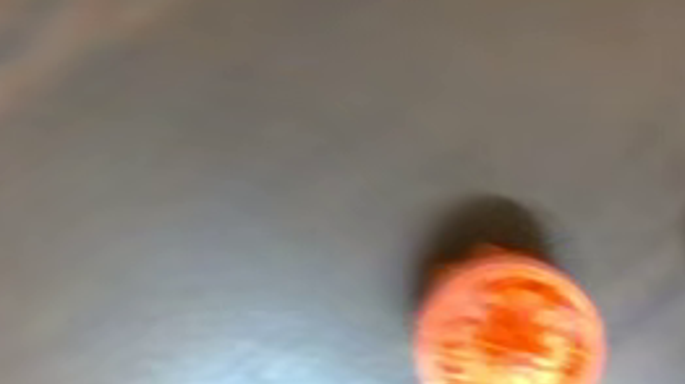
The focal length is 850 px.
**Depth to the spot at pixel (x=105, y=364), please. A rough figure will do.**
26 centimeters

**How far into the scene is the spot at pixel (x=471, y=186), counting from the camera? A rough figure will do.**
26 centimeters

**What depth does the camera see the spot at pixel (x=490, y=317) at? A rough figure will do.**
24 centimeters

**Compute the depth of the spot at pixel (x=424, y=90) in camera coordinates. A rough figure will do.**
25 centimeters

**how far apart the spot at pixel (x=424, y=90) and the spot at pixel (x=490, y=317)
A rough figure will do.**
7 centimeters

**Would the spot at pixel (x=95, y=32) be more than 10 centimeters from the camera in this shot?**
Yes

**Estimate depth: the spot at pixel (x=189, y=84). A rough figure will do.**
25 centimeters

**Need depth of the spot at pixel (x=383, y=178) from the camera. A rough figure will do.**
26 centimeters

